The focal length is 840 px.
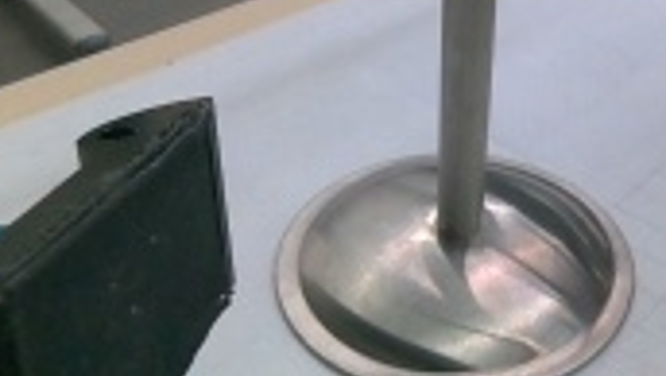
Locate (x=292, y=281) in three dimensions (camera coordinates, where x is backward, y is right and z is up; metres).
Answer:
(-0.353, -0.014, -0.036)

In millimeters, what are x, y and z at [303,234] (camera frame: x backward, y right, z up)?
(-374, -10, -19)

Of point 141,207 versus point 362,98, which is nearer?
point 141,207

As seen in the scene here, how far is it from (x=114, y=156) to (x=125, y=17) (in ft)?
6.548

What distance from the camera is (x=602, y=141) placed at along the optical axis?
1.402 ft

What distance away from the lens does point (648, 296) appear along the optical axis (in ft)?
1.100

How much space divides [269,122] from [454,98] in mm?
166

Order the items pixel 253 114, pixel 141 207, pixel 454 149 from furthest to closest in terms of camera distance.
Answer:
pixel 253 114, pixel 454 149, pixel 141 207

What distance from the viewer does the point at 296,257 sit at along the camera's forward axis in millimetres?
363

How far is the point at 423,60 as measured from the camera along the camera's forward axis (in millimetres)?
505

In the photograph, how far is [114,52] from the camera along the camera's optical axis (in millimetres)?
530

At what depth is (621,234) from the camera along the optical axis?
361mm

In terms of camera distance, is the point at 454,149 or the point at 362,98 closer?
the point at 454,149

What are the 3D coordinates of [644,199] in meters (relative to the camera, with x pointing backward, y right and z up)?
(-0.386, 0.148, -0.007)

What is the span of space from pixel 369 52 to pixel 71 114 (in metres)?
0.167

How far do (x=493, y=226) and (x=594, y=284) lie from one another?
5.3cm

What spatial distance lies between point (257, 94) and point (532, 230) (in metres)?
0.185

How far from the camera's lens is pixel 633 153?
41.7 centimetres

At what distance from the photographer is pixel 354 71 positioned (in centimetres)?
49.6

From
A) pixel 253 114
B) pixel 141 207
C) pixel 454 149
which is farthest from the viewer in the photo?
pixel 253 114

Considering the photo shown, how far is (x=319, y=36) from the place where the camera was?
534 millimetres

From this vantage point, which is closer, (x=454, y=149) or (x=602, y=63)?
(x=454, y=149)
